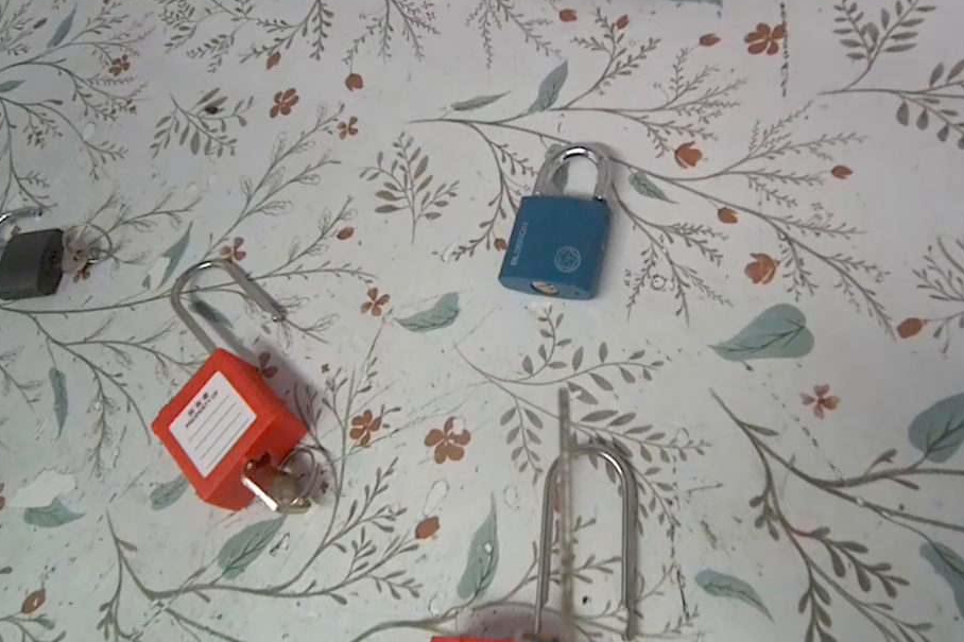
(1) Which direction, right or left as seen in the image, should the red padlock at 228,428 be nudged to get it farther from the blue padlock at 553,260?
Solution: left
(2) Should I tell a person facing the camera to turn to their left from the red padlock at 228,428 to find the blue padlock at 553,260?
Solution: yes
